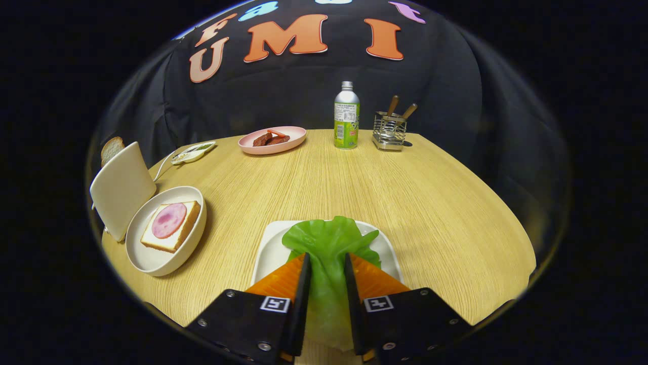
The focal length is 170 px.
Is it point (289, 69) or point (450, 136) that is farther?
point (450, 136)

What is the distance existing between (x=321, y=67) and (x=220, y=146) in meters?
0.550

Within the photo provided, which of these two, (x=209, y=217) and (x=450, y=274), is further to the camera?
(x=209, y=217)

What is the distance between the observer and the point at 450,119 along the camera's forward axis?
0.577m

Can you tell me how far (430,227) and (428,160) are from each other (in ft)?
0.927

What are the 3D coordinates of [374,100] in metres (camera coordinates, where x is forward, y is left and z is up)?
(0.594, -0.198, 0.436)

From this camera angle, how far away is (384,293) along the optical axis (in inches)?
3.01

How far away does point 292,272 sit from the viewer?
0.108m

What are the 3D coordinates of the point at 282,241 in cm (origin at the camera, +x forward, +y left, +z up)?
(16.5, 4.9, -6.4)

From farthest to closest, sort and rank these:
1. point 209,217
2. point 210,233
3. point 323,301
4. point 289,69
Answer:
point 289,69
point 209,217
point 210,233
point 323,301

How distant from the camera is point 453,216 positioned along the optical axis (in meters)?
0.200

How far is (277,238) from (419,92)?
0.805 metres

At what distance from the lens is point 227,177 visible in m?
0.323

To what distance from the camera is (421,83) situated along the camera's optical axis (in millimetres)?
495

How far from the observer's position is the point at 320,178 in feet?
1.020

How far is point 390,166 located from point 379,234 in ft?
0.773

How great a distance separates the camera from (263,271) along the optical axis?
136 millimetres

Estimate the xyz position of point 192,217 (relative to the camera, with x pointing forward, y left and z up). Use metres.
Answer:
(0.176, 0.196, -0.046)

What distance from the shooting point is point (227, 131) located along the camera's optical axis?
2.359ft

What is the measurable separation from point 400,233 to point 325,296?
0.126 metres

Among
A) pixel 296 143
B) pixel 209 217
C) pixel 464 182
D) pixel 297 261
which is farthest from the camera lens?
pixel 296 143

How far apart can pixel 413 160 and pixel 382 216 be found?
262 millimetres

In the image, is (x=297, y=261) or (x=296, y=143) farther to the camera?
(x=296, y=143)
